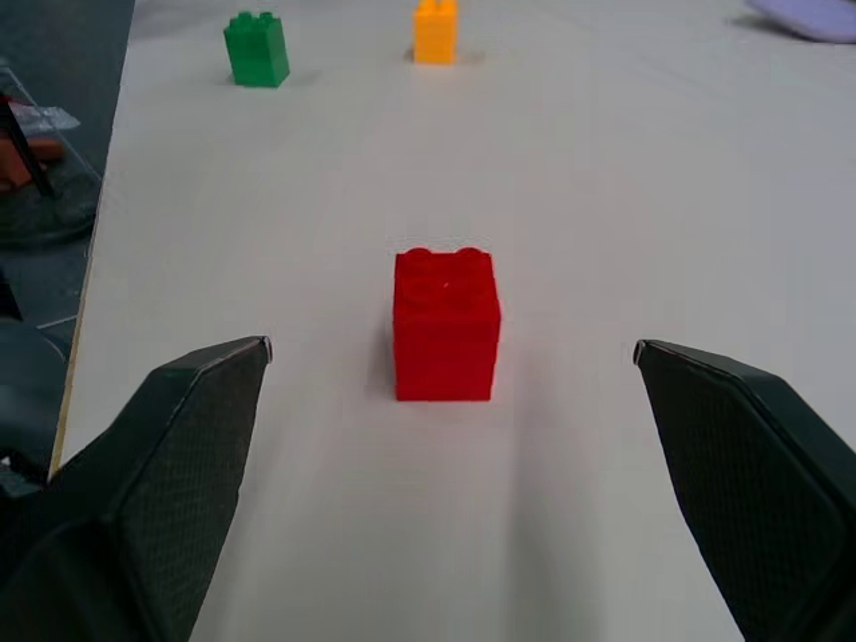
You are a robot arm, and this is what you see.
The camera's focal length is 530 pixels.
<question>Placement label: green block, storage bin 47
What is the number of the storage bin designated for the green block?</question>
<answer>Storage bin 47.</answer>
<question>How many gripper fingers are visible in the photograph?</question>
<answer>Two gripper fingers are visible.</answer>
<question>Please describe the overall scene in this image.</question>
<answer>A pale tabletop holds a red toy block near the centre, with a green block and a yellow-orange block farther back. Two dark, textured gripper fingers extend into view from the lower left and lower right. Part of a lavender object is visible at the upper right, and a dark, cluttered area lies beyond the table's left edge.</answer>
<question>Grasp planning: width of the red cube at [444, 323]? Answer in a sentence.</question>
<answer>I'd say 29mm.</answer>
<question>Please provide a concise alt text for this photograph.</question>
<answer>A robotic gripper's two dark fingers are positioned on either side of a red toy block on a pale tabletop.</answer>
